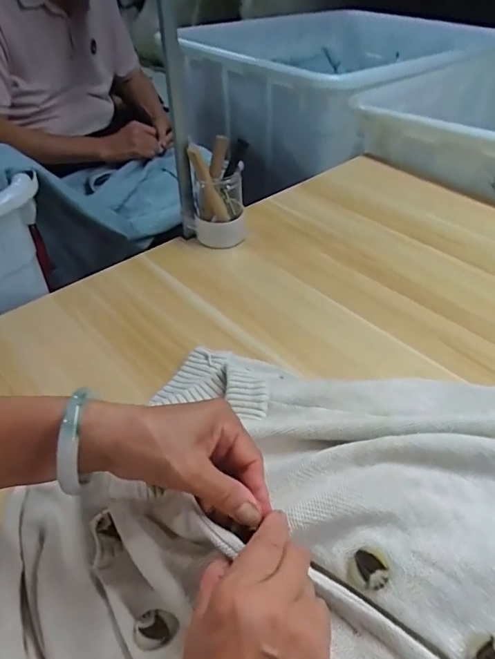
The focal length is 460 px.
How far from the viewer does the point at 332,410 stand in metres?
0.452

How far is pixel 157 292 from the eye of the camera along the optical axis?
26.24 inches

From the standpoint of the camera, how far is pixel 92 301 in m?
0.647

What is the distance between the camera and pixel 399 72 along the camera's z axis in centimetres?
116.2

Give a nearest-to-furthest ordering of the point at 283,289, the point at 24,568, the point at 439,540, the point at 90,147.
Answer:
1. the point at 439,540
2. the point at 24,568
3. the point at 283,289
4. the point at 90,147

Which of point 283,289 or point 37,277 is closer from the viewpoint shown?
point 283,289

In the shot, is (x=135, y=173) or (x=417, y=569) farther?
(x=135, y=173)

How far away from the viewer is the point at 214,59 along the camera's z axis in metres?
1.279

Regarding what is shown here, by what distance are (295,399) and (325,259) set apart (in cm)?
28.8

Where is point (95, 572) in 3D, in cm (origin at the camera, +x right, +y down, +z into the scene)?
(-11.8, 19.0, 35.8)

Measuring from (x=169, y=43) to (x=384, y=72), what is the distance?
0.684 metres

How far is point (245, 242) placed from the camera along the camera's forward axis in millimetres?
778

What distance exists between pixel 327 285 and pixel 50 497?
45.8cm

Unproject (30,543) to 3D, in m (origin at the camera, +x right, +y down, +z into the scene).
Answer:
(-0.173, 0.171, 0.366)

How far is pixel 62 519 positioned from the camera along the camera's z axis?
1.264ft

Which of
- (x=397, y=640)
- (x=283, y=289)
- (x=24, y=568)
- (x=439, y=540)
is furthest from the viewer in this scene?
(x=283, y=289)

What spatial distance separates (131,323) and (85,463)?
32.9 centimetres

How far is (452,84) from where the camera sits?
4.010ft

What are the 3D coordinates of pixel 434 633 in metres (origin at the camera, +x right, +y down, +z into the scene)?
(0.120, 0.196, 0.296)

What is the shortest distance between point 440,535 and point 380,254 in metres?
0.495

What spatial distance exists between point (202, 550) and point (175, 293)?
1.342 ft

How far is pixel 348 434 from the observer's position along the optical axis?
1.255 feet

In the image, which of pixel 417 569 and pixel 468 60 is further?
pixel 468 60
